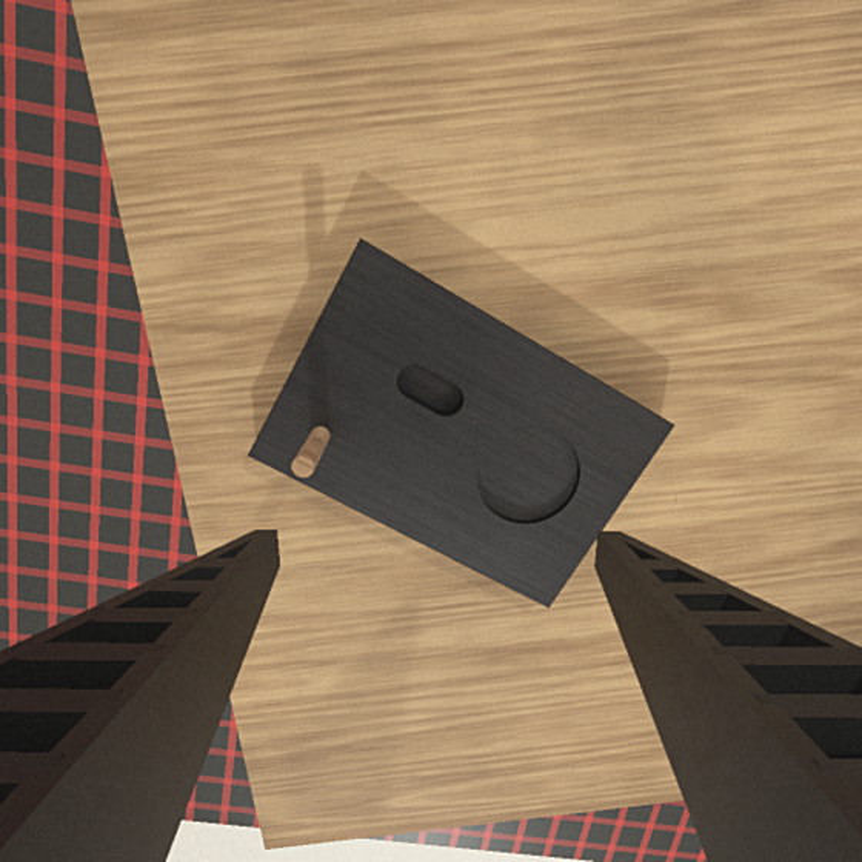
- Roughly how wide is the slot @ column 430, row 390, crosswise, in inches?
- Around 0.4 in
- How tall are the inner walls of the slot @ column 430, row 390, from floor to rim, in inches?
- Around 0.4 in
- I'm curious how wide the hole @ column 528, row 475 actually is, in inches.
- Around 1.4 in
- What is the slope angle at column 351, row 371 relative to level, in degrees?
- Around 0°
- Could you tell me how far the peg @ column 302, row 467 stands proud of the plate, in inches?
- Around 1.3 in
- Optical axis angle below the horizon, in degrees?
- Around 75°
